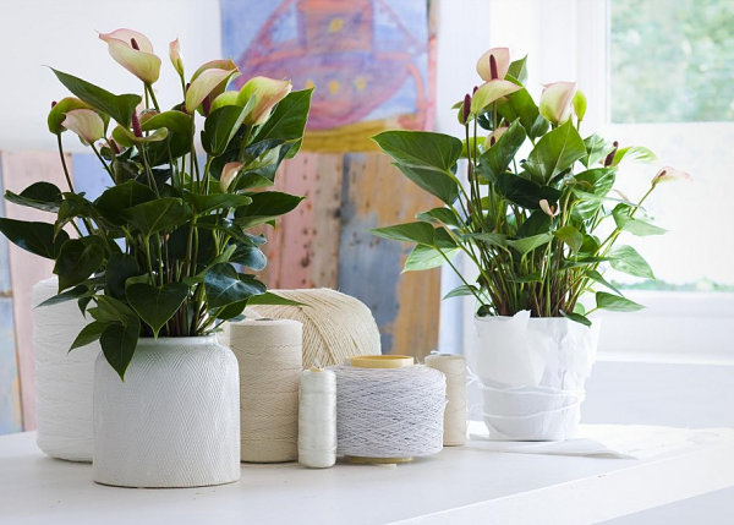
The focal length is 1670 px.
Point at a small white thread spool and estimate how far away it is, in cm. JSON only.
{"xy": [317, 419], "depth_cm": 178.8}
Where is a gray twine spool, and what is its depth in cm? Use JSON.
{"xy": [389, 411], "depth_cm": 180.0}
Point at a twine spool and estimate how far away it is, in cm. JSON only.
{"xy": [63, 377], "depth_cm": 183.0}
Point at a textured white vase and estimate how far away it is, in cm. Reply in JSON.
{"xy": [168, 416], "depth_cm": 168.1}
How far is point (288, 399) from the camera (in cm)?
182.1
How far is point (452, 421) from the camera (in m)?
1.974
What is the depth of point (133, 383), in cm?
167.8
